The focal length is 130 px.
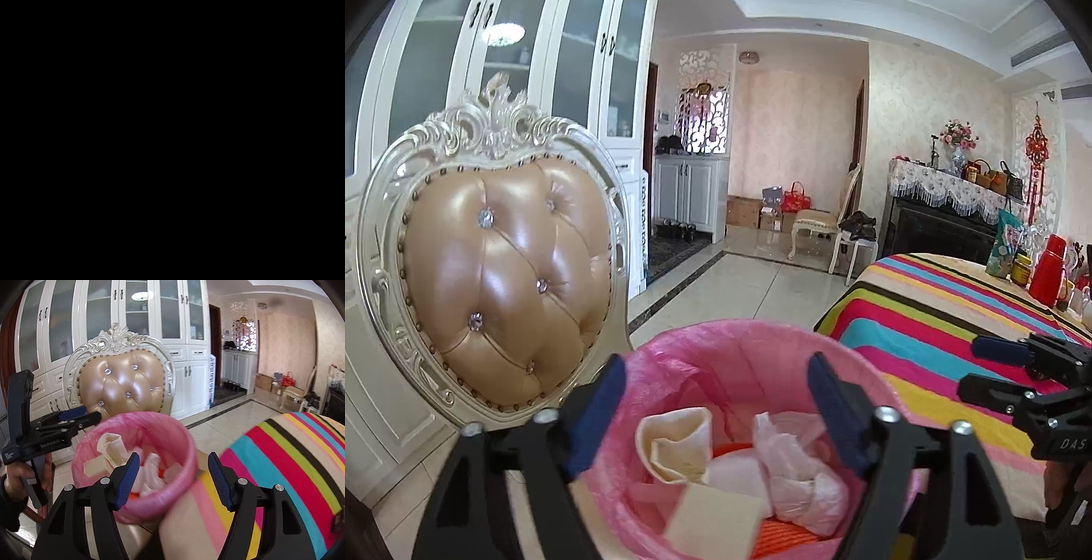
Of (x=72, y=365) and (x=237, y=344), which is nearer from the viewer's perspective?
(x=72, y=365)

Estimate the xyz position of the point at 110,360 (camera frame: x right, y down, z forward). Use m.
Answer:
(-0.264, -0.258, 0.465)

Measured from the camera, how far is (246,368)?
2.432 metres

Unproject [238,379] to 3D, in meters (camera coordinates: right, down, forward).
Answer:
(1.504, -0.992, 2.717)

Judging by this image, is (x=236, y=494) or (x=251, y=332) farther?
(x=251, y=332)

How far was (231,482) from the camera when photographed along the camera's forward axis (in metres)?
0.075

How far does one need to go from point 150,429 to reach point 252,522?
307 mm

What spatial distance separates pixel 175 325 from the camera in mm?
1183

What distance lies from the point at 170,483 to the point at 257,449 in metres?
0.202

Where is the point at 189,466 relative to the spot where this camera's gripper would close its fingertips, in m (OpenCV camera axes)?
(0.022, 0.029, 0.060)

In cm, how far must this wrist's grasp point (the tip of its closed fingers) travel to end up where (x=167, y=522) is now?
9.9

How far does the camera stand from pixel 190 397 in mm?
1745

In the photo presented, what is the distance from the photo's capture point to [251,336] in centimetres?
217.4

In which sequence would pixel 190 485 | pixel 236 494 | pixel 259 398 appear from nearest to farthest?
pixel 236 494, pixel 190 485, pixel 259 398

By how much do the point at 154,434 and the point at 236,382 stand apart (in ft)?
10.030

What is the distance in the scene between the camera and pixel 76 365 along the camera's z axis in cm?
39.1

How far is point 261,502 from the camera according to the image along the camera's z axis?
0.058m

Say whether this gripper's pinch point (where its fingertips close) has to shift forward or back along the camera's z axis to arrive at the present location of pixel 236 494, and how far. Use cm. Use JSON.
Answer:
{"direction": "back", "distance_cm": 6.3}

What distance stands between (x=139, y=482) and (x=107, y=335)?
1.941 ft

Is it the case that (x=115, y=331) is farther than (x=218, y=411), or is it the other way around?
(x=218, y=411)

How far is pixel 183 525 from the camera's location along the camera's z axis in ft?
0.441

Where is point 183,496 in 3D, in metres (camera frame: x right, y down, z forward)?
(0.015, 0.111, 0.177)

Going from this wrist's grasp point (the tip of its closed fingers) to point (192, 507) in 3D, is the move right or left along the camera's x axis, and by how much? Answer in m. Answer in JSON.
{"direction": "right", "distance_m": 0.025}

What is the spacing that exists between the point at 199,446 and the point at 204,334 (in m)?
1.395

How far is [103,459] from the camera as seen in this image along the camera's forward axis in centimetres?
23.1

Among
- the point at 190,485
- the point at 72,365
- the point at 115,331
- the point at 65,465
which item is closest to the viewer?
the point at 190,485

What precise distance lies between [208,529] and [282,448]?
251 mm
